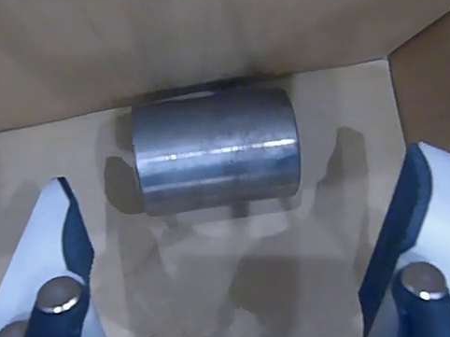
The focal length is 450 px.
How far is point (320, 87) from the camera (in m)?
0.180
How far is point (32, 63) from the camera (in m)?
0.105
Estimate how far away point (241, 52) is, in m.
0.134
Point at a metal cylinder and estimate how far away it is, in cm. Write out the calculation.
Pixel: (215, 159)
Endpoints: (134, 157), (298, 133)
Apparent size = √((298 − 134)² + (157 − 133)²) = 166 px
Real size ≈ 5.2 cm
Depth = focal length × real size / apparent size = 450 × 5.2 / 166 = 14.1 cm
